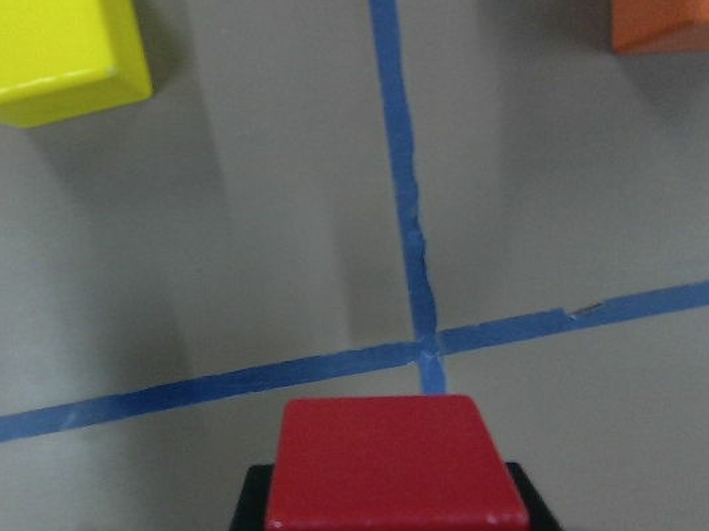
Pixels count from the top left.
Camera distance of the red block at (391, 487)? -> 12.3 centimetres.
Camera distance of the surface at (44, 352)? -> 21.5 centimetres.
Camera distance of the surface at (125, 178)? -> 21.0 centimetres.
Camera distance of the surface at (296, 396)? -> 22.5 centimetres.
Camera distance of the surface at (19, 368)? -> 21.5 centimetres.
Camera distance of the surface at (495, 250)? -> 22.4 centimetres.
